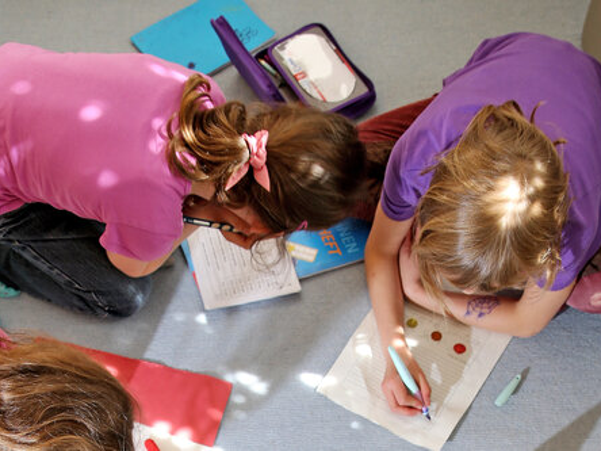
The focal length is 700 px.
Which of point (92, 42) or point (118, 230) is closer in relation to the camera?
point (118, 230)

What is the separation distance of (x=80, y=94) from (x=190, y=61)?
687 millimetres

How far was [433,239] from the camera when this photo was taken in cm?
91

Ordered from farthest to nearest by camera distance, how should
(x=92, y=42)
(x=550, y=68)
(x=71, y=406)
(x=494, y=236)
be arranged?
1. (x=92, y=42)
2. (x=550, y=68)
3. (x=494, y=236)
4. (x=71, y=406)

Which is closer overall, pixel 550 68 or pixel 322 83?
pixel 550 68

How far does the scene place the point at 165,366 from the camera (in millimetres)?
1240

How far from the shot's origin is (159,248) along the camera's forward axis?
1023 mm

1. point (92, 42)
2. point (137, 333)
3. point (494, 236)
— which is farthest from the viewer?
point (92, 42)

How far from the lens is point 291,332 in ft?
4.19

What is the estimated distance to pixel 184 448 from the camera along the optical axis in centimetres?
114

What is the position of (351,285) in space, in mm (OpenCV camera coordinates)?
(95, 113, 1326)

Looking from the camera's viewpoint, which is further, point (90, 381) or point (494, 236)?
point (494, 236)

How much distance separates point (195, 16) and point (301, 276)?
757 mm

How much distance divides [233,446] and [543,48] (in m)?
0.80

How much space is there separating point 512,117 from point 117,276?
2.36 feet

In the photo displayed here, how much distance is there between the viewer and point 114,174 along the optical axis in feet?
3.05

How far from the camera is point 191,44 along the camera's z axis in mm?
1644

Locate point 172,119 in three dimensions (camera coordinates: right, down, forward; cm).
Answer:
(-17, -14, 94)

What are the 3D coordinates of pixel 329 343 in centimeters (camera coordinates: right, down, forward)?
(5, 21, 126)

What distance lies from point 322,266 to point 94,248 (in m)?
0.43

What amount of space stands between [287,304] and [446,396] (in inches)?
12.9

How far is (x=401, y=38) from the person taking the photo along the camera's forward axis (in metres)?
1.65

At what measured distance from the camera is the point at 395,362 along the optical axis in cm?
114
